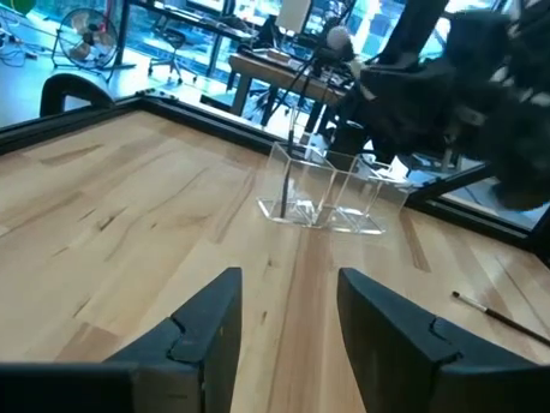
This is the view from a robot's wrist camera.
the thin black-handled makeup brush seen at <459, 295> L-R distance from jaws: right 22.1cm
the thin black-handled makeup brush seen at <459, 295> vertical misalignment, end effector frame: down 17.9cm
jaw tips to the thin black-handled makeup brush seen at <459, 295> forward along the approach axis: 29.3cm
